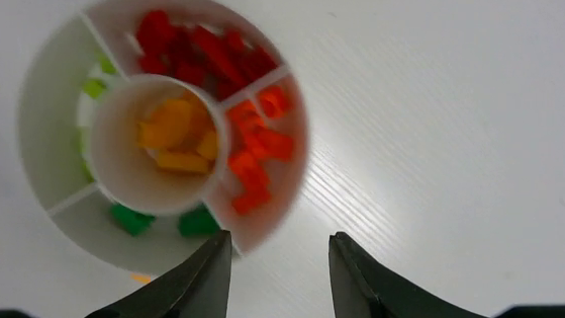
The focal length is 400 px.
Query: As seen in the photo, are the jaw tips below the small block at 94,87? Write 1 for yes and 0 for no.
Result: 1
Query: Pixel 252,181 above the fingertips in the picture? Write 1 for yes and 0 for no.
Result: 1
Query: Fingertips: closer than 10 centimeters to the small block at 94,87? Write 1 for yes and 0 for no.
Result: 0
